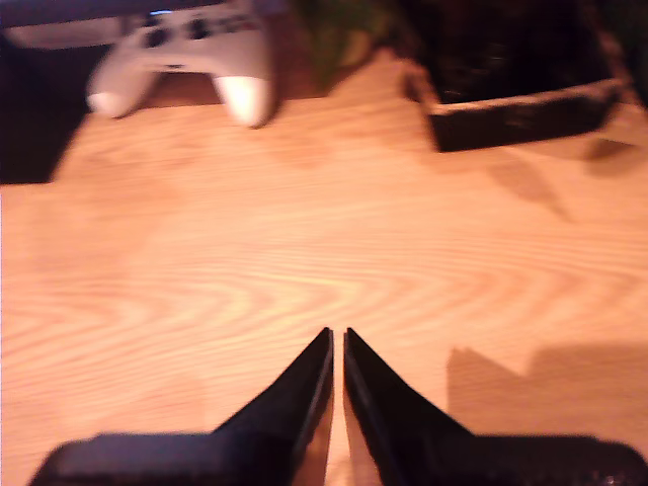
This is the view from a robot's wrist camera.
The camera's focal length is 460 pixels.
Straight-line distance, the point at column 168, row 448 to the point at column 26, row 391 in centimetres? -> Roughly 27.5 centimeters in a straight line.
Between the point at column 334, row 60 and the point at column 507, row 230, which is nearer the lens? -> It's the point at column 507, row 230.
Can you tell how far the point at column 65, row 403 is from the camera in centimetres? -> About 26.3 centimeters from the camera.
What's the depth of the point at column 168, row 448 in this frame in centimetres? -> 5.6 centimeters or so.
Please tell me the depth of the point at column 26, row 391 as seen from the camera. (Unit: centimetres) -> I'd say 27.1 centimeters.
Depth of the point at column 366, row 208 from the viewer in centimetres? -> Its depth is about 30.9 centimeters.
